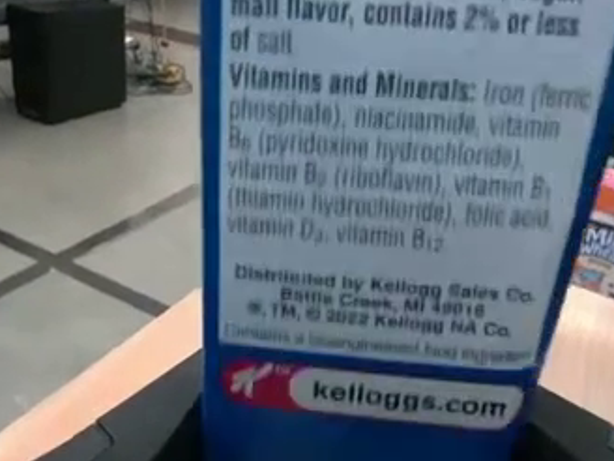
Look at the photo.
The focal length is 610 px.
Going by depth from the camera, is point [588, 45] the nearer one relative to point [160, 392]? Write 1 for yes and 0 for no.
1
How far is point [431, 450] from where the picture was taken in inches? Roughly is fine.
approximately 3 in
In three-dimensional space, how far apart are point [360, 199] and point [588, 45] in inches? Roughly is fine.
approximately 1 in
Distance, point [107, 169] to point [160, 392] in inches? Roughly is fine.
approximately 115 in
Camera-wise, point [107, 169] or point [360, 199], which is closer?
point [360, 199]
